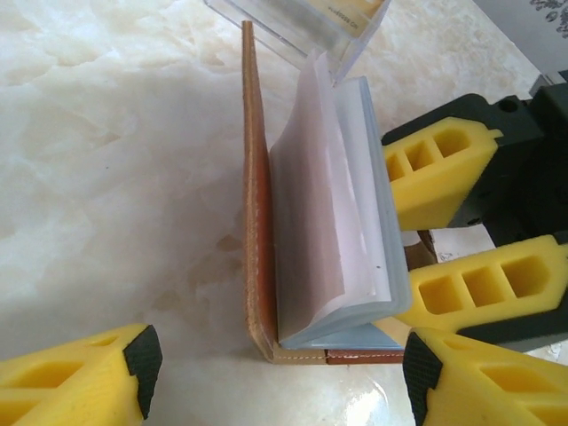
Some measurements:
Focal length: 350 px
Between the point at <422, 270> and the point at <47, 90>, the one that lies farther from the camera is the point at <47, 90>.
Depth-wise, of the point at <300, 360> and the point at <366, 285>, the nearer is the point at <366, 285>.
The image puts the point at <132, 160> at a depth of 15.3 cm.
